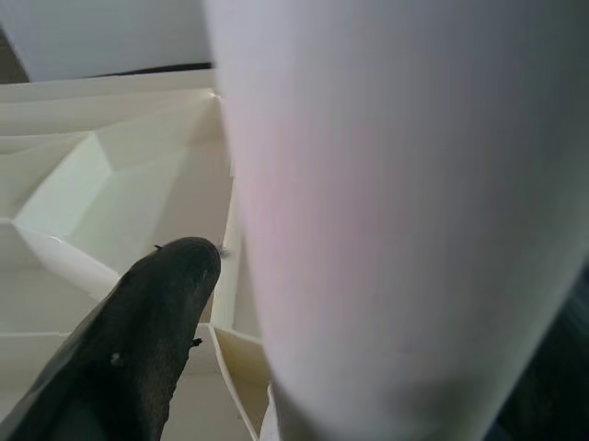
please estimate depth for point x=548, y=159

40 mm

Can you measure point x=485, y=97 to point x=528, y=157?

8 mm

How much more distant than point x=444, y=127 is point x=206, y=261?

52 mm

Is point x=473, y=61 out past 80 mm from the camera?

no

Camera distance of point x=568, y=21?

35 mm

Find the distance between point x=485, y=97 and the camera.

37 mm

